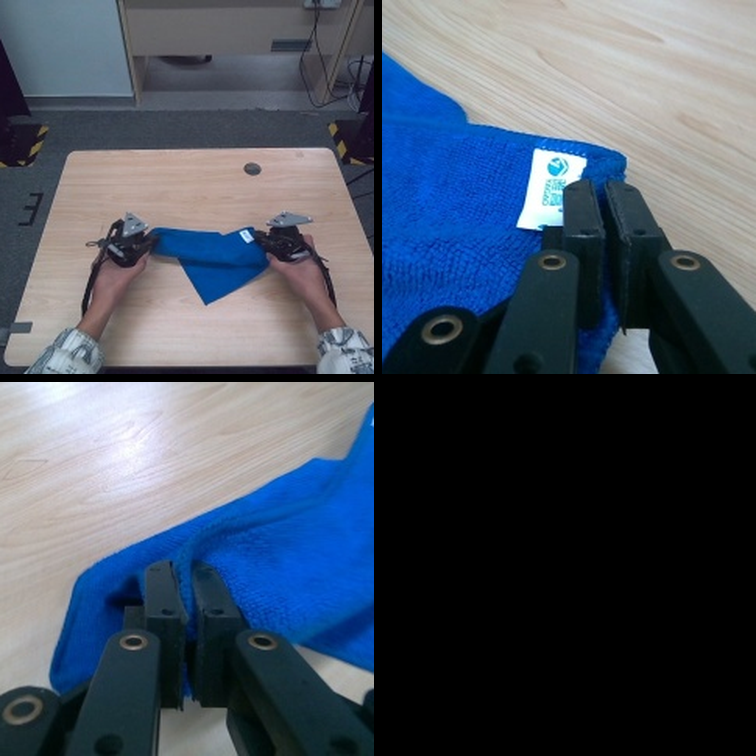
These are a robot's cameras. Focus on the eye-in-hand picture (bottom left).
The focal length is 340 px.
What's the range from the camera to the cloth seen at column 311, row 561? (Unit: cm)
18.1 centimeters
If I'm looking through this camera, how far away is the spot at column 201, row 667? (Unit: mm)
81 millimeters
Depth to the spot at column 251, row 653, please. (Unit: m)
0.070 meters
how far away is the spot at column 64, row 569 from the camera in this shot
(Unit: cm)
17.1 centimeters
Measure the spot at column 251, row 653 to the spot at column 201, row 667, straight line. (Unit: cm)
1.6 centimeters
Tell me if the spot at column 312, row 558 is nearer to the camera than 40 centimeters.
yes
